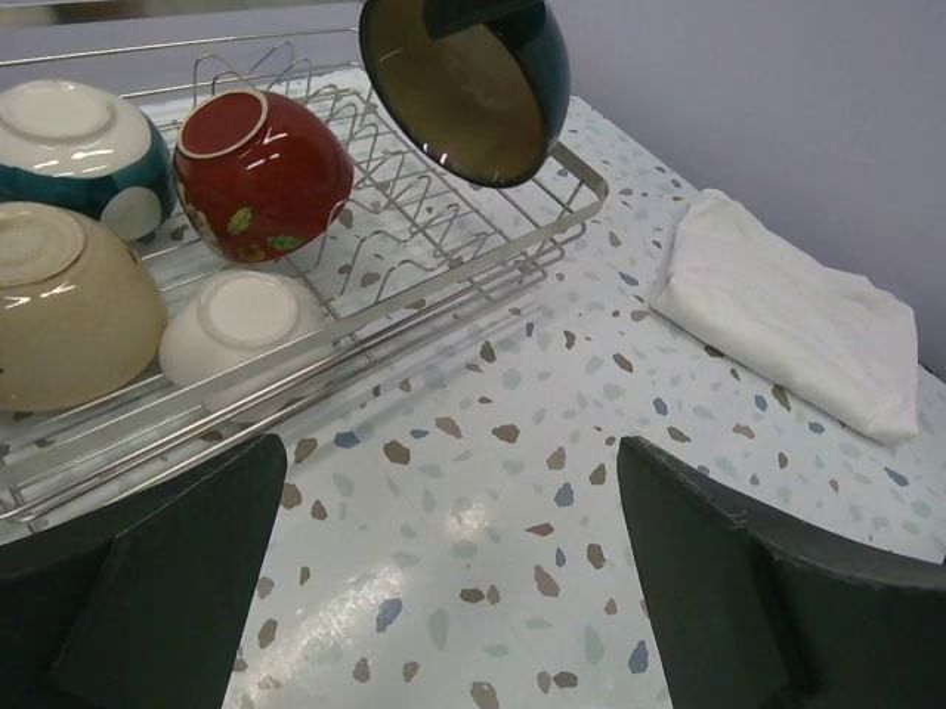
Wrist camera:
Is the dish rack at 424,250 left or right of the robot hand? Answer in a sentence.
The lateral correction needed for the dish rack at 424,250 is to the left.
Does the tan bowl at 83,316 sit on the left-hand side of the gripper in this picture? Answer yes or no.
yes
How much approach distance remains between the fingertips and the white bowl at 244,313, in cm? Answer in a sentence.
Along the tool axis, the white bowl at 244,313 sits beyond the tool tip by 15.0cm.
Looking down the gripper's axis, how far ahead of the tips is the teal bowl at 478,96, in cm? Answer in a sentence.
Measured along the approach axis, the fingertips are short of the teal bowl at 478,96 by 26.3cm.
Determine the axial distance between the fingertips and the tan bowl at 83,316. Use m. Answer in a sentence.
Looking down the gripper's axis, the fingertips are behind the tan bowl at 83,316 by 0.126m.
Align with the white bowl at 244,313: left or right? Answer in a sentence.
The side of the gripper that the white bowl at 244,313 is on is the left.
